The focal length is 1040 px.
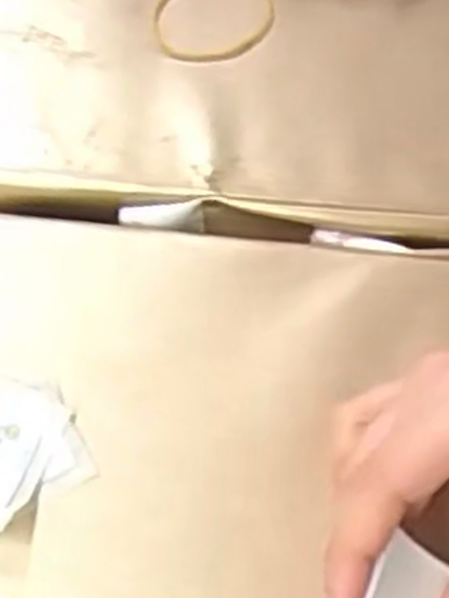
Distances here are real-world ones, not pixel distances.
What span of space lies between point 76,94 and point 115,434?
5.50 inches

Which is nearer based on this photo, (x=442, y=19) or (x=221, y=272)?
(x=221, y=272)

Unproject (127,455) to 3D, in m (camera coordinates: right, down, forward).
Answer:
(-0.033, 0.053, 0.354)

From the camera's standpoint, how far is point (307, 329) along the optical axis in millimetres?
371

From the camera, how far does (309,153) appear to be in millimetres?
402

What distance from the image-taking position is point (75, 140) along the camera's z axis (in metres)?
0.40

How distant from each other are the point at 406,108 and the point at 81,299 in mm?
149

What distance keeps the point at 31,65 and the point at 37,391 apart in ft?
0.46

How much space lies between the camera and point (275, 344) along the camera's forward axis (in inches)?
14.48

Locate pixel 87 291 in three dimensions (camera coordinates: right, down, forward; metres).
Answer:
(-0.051, -0.003, 0.382)

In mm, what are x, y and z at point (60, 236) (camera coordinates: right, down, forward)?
(-63, -24, 393)

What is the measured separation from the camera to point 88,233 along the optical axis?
39.4 cm

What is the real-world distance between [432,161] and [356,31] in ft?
0.22

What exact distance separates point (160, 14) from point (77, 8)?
34mm

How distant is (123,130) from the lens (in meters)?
0.40

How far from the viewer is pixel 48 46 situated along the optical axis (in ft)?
1.37

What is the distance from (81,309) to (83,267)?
0.71 inches

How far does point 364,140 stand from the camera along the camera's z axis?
1.330 feet

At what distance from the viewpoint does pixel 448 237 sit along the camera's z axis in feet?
1.29
